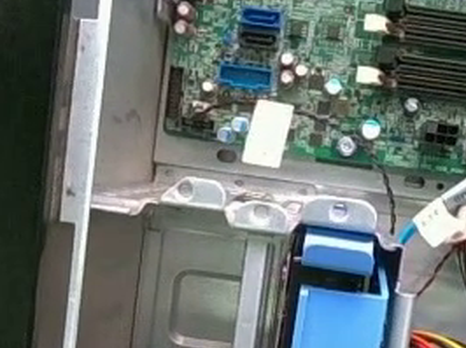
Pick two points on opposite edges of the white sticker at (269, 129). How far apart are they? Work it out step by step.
True size ≈ 2.3 cm
Endpoints: (260, 165), (276, 102)
Size in pixels = sqrt((276 - 260)^2 + (165 - 102)^2) = 65 px
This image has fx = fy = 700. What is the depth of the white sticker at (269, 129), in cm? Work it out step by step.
Depth = focal length * true size / size in pixels = 700 * 2.3 / 65 = 24.8 cm
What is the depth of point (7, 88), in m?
0.143
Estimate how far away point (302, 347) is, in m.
0.164
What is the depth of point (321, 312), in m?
0.163
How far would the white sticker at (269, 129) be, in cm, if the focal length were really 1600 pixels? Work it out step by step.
Depth = focal length * true size / size in pixels = 1600 * 2.3 / 65 = 56.6 cm
